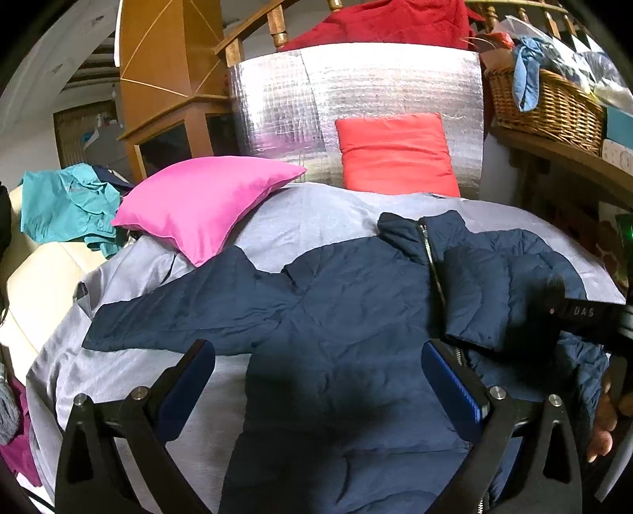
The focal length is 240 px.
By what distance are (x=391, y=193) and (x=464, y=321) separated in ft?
1.887

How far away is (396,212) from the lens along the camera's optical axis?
1.866ft

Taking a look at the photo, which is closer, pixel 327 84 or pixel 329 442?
pixel 329 442

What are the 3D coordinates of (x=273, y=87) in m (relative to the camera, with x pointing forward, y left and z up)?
(0.732, 0.161, 0.706)

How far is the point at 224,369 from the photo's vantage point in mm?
257

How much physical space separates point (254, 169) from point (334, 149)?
485mm

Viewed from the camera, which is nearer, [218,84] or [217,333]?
[217,333]

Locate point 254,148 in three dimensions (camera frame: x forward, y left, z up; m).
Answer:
(0.893, 0.252, 0.510)

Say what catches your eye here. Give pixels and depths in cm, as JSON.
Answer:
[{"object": "chest", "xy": [506, 293], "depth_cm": 20.3}, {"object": "grey bed", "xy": [309, 214], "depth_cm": 54.5}, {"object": "zip", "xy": [428, 249], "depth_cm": 34.7}, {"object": "jacket", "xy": [340, 316], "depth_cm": 28.8}]

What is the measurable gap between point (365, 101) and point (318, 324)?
85.5cm

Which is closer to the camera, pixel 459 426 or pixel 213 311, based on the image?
pixel 459 426

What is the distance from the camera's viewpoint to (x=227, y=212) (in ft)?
1.449

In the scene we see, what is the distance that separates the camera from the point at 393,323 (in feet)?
0.892

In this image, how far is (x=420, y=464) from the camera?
132mm

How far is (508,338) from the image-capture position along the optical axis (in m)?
0.179

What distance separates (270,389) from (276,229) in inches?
14.74

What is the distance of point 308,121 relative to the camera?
2.683ft

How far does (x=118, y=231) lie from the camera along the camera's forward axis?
50.5 centimetres
